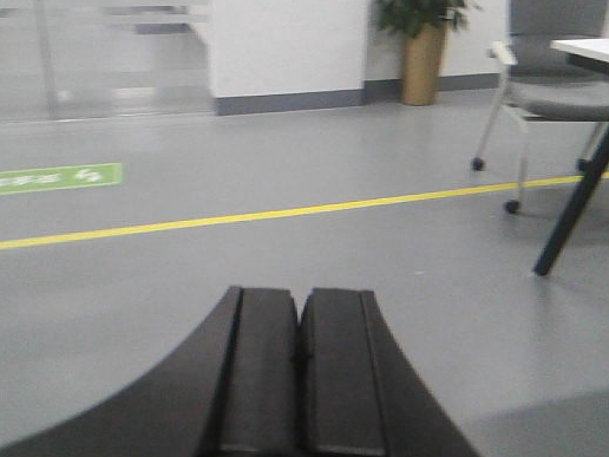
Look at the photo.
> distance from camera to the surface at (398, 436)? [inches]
Somewhere near 3.3 in.
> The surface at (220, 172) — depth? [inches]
Depth: 111.8 in.
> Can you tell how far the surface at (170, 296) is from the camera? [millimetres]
I'd say 1771 mm.
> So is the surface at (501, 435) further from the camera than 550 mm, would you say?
yes
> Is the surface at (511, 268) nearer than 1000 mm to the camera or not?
no
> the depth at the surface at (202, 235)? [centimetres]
Somewhere near 220.2 cm.
